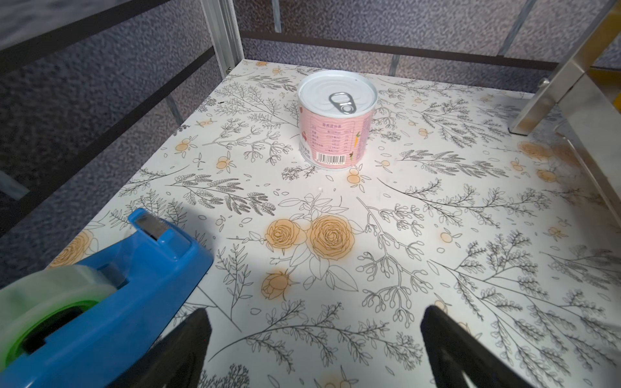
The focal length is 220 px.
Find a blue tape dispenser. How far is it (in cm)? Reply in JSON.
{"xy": [110, 292], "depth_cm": 12.0}
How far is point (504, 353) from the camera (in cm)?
13.7
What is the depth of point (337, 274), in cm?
16.6
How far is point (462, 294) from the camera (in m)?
0.158
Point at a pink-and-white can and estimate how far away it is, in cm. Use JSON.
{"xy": [336, 116], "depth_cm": 18.0}
